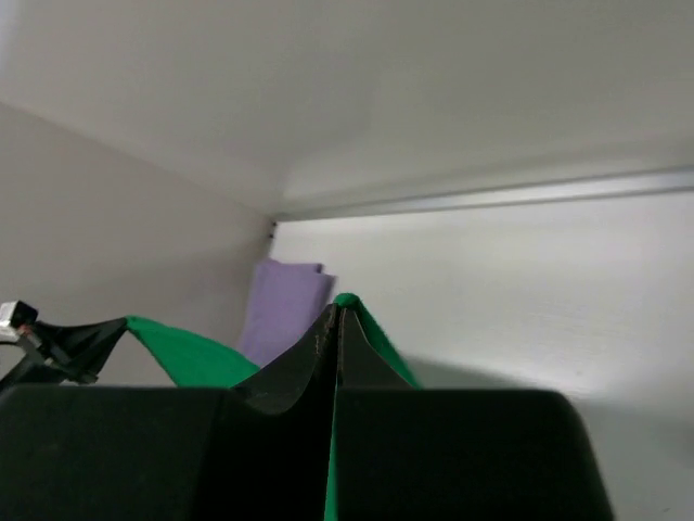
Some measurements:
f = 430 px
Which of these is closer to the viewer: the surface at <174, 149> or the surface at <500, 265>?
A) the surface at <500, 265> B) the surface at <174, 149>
A
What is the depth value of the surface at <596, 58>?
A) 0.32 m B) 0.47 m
A
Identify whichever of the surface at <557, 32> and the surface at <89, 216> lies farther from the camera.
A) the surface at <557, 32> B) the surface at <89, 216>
B
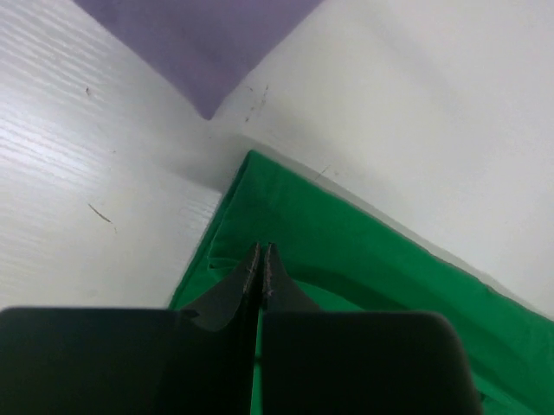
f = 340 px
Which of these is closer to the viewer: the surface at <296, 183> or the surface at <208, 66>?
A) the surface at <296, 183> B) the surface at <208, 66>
B
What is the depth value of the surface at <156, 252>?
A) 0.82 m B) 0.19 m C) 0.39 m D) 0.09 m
B
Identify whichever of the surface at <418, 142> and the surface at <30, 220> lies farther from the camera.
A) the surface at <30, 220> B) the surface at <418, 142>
B
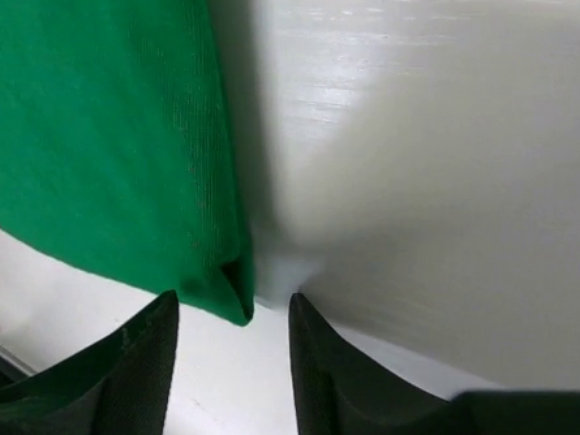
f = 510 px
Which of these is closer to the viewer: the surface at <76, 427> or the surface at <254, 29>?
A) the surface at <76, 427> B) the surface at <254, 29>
A
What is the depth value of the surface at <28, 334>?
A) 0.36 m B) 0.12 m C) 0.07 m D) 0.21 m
A
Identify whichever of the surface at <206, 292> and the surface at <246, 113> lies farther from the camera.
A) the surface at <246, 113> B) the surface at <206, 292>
B
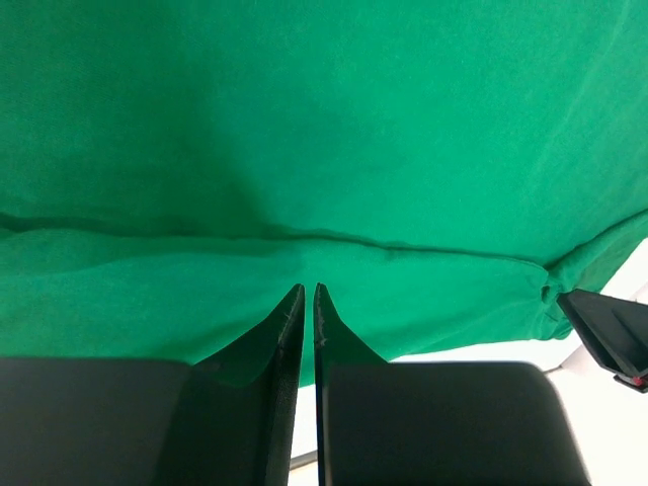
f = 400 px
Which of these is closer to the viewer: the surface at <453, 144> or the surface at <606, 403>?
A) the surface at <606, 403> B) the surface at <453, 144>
B
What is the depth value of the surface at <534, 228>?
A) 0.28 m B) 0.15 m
A
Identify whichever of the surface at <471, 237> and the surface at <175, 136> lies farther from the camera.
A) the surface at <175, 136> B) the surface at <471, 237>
B
